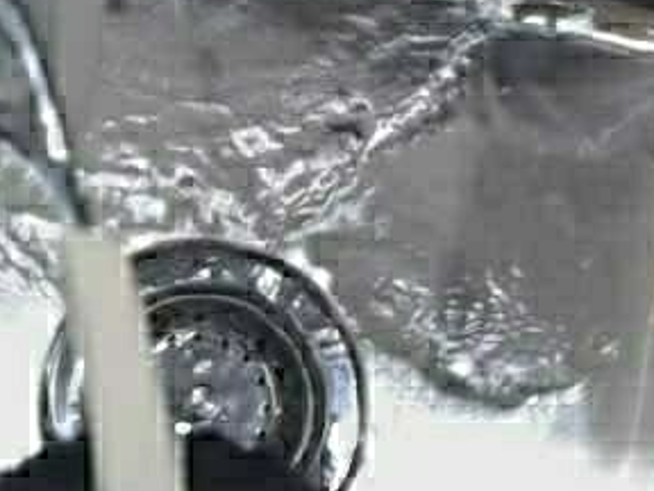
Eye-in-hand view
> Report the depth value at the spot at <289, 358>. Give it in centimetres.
Looks like 48.5 centimetres.
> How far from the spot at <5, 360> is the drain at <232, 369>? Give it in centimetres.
About 7.2 centimetres apart.
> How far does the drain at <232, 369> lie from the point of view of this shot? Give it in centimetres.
Close to 47.9 centimetres.
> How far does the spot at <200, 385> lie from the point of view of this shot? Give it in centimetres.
That's 47.6 centimetres.
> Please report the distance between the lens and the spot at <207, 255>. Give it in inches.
I'd estimate 19.2 inches.
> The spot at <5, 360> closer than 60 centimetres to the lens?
Yes
